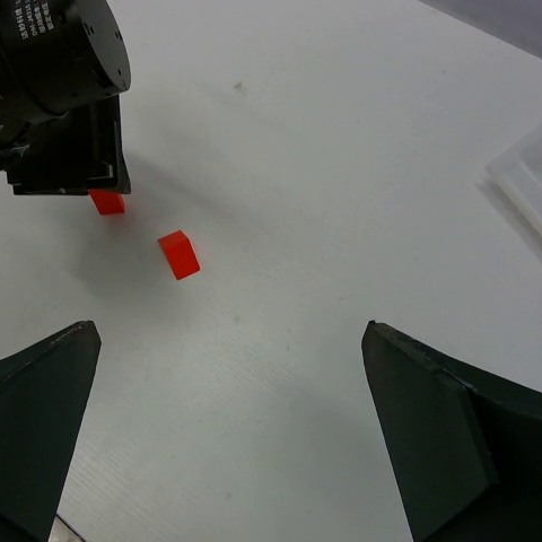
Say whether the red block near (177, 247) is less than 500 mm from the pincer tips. Yes.
